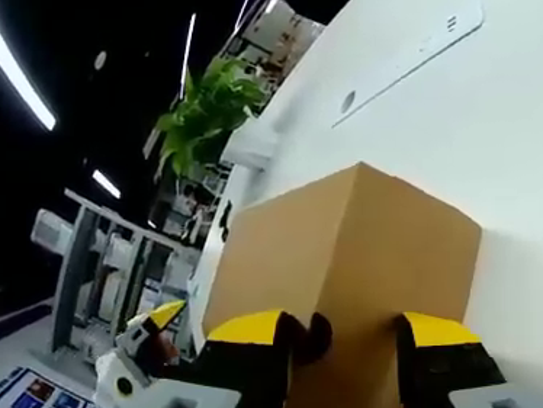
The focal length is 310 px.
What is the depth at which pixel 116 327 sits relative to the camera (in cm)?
233.9

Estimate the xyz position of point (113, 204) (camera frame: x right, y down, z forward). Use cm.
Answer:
(-239.5, 4.4, 419.5)

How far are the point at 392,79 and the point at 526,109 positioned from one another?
0.213m

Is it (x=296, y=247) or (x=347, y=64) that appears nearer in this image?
(x=296, y=247)

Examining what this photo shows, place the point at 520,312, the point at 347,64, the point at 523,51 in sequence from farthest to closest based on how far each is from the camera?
the point at 347,64 → the point at 523,51 → the point at 520,312

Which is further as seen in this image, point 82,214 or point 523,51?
point 82,214

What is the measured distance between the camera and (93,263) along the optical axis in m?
3.125

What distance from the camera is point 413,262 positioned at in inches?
4.95

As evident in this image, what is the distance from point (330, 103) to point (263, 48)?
6121 mm

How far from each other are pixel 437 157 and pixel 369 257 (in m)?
0.135

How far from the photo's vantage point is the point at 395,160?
26.3cm

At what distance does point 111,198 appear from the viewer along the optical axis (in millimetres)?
4175

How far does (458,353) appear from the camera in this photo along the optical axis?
0.238 ft

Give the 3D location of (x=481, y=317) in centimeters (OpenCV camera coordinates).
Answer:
(10.7, 6.4, 12.6)

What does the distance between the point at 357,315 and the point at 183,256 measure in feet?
8.008

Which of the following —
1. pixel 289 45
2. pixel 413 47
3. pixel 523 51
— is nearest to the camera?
pixel 523 51

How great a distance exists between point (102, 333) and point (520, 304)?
3.414 metres

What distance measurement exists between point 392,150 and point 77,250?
9.977 ft

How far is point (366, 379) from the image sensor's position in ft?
0.347

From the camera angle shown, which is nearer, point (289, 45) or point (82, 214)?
point (82, 214)

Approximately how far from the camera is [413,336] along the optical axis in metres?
0.089

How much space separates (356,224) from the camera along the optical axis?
0.393 feet

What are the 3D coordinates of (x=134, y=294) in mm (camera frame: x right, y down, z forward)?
(-1281, 826, 2532)
